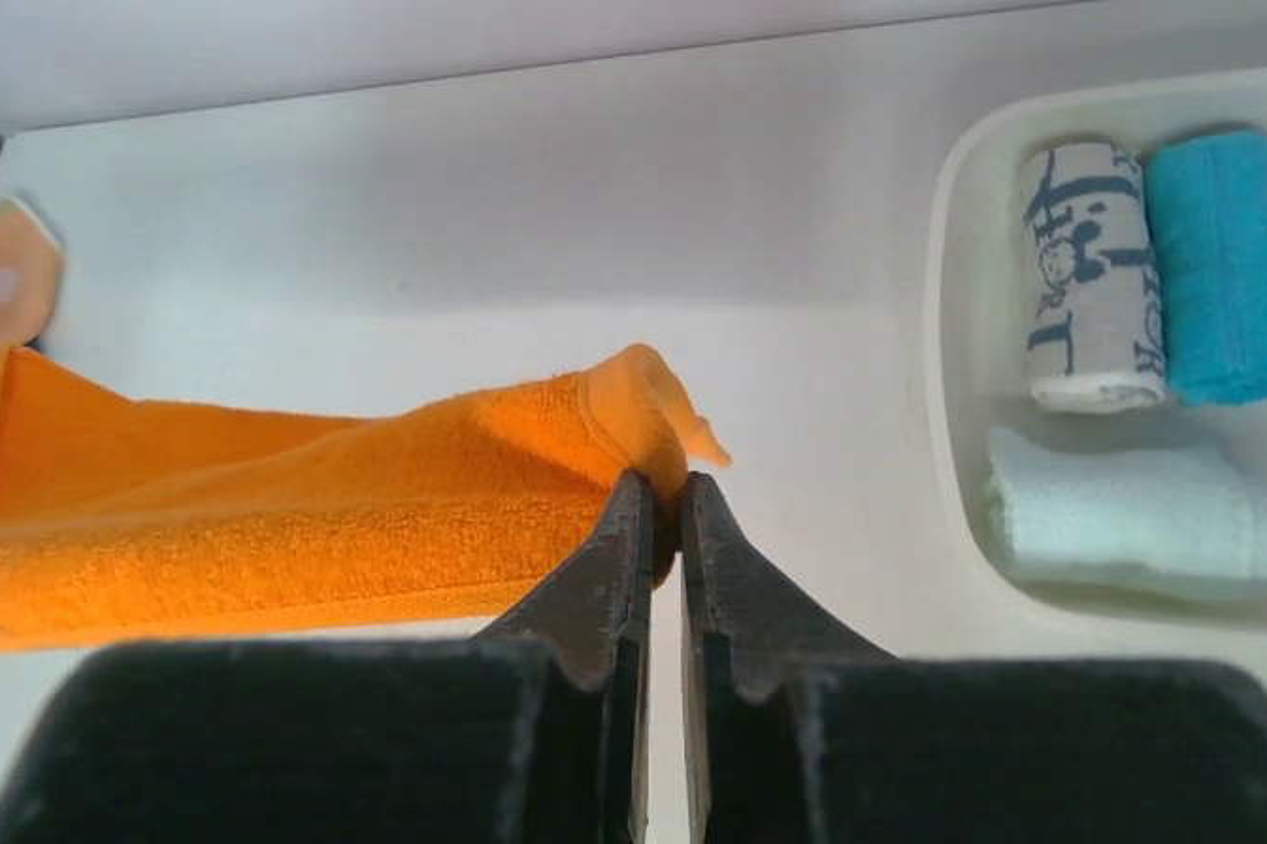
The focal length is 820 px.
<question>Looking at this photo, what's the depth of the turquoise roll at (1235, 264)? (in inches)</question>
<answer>15.3</answer>
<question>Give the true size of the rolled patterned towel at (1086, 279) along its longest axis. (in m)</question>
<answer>0.141</answer>
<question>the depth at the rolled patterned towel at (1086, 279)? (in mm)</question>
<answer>405</answer>
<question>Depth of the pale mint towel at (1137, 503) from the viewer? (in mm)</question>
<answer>372</answer>
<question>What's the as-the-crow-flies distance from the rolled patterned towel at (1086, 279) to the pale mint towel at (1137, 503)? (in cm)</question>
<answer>11.3</answer>
